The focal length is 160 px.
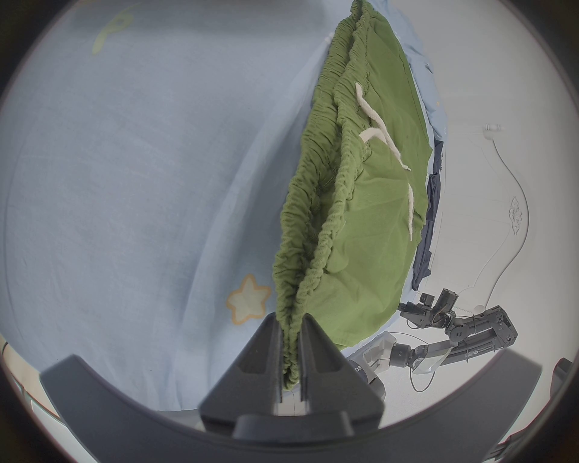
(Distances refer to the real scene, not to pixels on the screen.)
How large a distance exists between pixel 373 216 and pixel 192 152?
139 millimetres

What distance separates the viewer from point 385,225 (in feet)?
0.47

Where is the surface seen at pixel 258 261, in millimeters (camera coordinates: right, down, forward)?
(-20, 20, 100)

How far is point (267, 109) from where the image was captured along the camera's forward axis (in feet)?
0.27

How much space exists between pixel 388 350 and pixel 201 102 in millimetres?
690

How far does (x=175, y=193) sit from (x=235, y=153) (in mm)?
38

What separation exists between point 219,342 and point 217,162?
0.12 metres

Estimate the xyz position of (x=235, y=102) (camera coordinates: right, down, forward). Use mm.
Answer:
(-31, -74, 70)

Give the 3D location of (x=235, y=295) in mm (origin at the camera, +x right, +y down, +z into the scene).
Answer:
(-35, 41, 94)

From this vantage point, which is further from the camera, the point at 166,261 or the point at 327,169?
the point at 327,169

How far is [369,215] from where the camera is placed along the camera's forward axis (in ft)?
0.41

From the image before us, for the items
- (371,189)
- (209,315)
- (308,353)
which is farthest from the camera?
(371,189)

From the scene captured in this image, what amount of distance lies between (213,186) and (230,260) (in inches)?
1.68

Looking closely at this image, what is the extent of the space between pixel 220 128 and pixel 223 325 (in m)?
0.12

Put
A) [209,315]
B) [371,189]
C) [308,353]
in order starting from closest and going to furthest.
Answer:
[308,353] → [209,315] → [371,189]

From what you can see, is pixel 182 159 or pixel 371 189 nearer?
pixel 182 159

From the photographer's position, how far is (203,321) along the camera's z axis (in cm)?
8.2

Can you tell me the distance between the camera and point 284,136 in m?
0.09

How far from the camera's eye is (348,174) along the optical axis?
8.5 cm

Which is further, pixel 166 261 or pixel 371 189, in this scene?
pixel 371 189

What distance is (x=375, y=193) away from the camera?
11.3 centimetres

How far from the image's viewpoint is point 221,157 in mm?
74

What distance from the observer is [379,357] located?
0.38 meters
